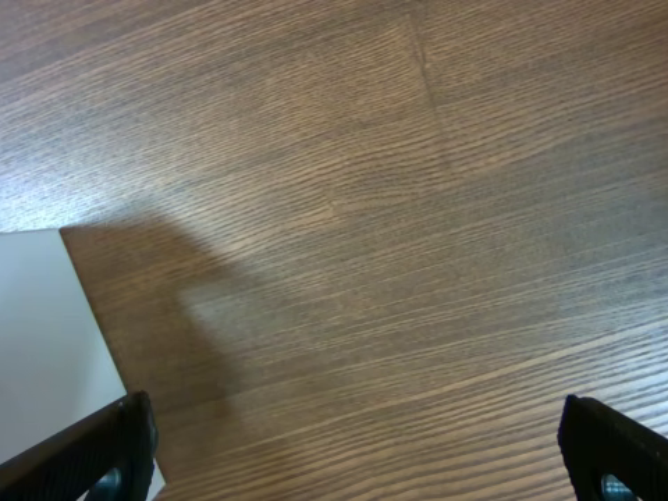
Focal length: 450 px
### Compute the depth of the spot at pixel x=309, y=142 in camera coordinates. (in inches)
10.9 inches.

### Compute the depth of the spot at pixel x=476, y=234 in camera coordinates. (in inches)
10.6 inches.

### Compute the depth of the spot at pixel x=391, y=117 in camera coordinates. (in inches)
10.6 inches.

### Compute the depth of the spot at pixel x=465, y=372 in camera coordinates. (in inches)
11.0 inches.

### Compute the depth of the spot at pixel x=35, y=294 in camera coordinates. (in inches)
10.3 inches.

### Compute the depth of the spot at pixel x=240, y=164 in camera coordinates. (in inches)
11.2 inches.

